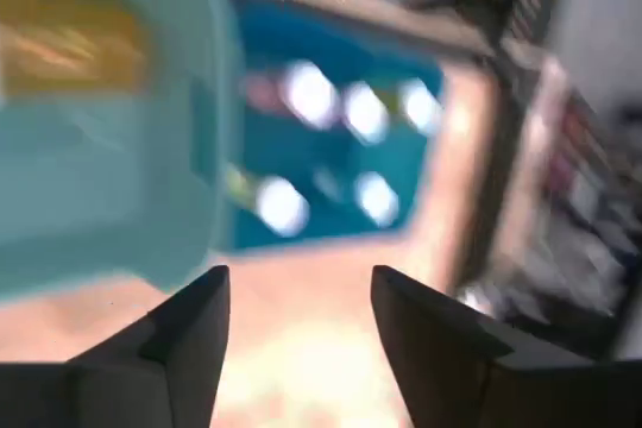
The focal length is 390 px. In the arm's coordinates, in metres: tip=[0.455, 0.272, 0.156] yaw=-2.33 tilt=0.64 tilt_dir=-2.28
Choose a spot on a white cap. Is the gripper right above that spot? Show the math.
White cap: pixel (282, 207)
Going straight down, the gripper lands at: (131, 185)
Gap right in the picture ≈ 0.065 m
Gap up in the picture ≈ -0.011 m
Picture right, in the arm's axes = (cos(yaw), sin(yaw)) = (cos(-2.33), sin(-2.33)) = (-0.688, -0.725)
Picture up, in the arm's axes = (-sin(yaw), cos(yaw)) = (0.725, -0.688)
Move = gap right × picture right + gap up × picture up = 0.065 × (-0.688, -0.725) + (-0.011) × (0.725, -0.688) = (-0.053, -0.040) m
New position = tip + move = (0.455, 0.272) + (-0.053, -0.040) = (0.402, 0.232) m
Distance to move = √((-0.053)² + (-0.040)²) = 0.066 m
Lined up (within 0.02 m)? 0.066 ≥ 0.02, so no
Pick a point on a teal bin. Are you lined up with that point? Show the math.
Teal bin: pixel (52, 190)
Going straight down, the gripper lands at: (131, 185)
Gap right in the picture ≈ -0.040 m
Gap up in the picture ≈ 0.003 m
Picture right, in the arm's axes = (cos(yaw), sin(yaw)) = (cos(-2.33), sin(-2.33)) = (-0.688, -0.725)
Picture up, in the arm's axes = (-sin(yaw), cos(yaw)) = (0.725, -0.688)
Move = gap right × picture right + gap up × picture up = -0.040 × (-0.688, -0.725) + 0.003 × (0.725, -0.688) = (0.030, 0.027) m
New position = tip + move = (0.455, 0.272) + (0.030, 0.027) = (0.485, 0.299) m
Distance to move = √(0.030² + 0.027²) = 0.040 m
Lined up (within 0.02 m)? 0.040 ≥ 0.02, so no
